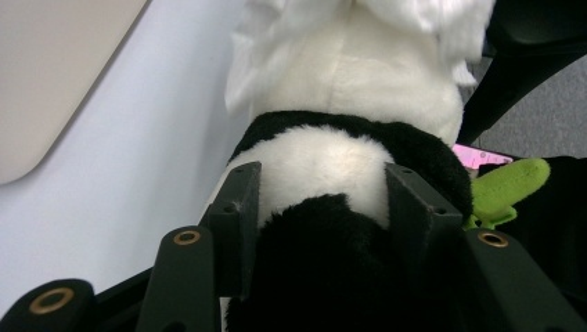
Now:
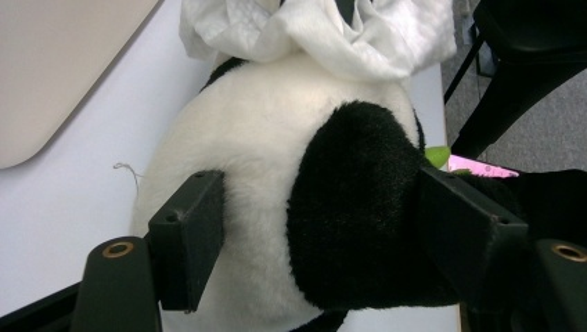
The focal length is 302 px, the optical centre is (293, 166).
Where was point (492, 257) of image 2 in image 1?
on the gripper
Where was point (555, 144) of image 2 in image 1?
[546, 122]
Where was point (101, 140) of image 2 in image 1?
[100, 150]
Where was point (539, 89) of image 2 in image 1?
[534, 77]
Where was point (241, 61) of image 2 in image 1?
moved
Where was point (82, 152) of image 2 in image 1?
[81, 163]
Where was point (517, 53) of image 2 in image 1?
[515, 46]
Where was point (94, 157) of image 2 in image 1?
[94, 167]
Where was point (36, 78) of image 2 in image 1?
[30, 92]
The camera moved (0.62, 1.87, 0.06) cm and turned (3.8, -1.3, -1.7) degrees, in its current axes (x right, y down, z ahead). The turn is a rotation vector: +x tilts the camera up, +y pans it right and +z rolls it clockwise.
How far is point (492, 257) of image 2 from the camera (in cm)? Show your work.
In image 1: it moves with the camera, so can't triangulate
Depth by eye ≈ 6.2 cm
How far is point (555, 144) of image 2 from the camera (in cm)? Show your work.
In image 1: (546, 122)
Lens distortion: small
Without the rotation = (546, 122) rotated by (-3.8, 1.3, 1.7) degrees = (557, 149)
Parallax in y = 149 - 144 = 5 px, too small to triangulate
Depth by eye ≈ 111.1 cm
